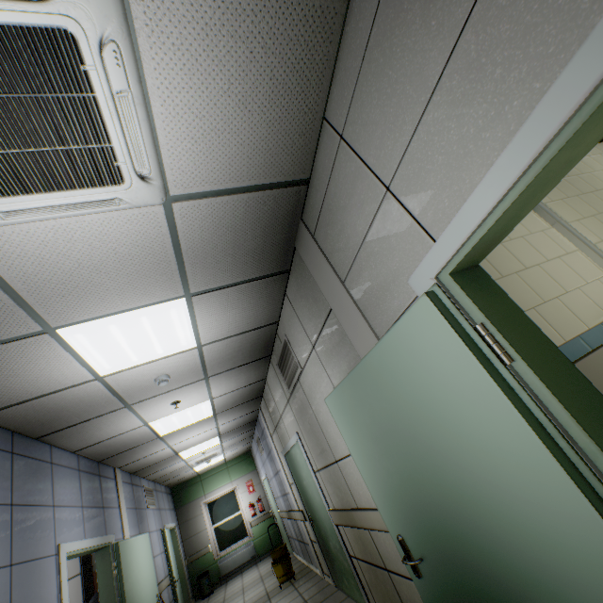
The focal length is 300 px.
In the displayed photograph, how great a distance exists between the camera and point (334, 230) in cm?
209

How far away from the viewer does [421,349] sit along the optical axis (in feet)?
4.71

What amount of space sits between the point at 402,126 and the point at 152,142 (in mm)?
1210

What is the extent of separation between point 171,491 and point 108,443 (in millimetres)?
7755

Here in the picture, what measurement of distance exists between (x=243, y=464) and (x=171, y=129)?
12.4m

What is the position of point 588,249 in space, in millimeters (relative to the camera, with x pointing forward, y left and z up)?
(2246, -2137, 390)

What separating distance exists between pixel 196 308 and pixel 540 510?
263 cm

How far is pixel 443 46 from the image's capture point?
1.10 metres

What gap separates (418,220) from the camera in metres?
1.41

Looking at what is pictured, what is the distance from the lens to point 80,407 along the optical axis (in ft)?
11.1

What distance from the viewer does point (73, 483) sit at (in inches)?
163

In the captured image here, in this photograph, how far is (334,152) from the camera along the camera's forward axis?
1.84 m

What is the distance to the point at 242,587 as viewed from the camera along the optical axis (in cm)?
795

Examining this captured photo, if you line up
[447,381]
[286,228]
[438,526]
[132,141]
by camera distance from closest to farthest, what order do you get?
[447,381] < [132,141] < [438,526] < [286,228]

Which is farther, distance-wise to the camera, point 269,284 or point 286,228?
point 269,284

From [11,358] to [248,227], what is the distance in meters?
2.08

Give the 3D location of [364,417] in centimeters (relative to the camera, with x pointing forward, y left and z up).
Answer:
(200, -41, -77)

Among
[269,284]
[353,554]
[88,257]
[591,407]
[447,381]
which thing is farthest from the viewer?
[353,554]

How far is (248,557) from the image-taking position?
9.98 m

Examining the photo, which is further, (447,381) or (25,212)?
(25,212)

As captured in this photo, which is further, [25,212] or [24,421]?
[24,421]

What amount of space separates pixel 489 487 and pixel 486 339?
0.64 metres

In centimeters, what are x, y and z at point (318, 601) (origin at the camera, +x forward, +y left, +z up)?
(468, -27, -466)
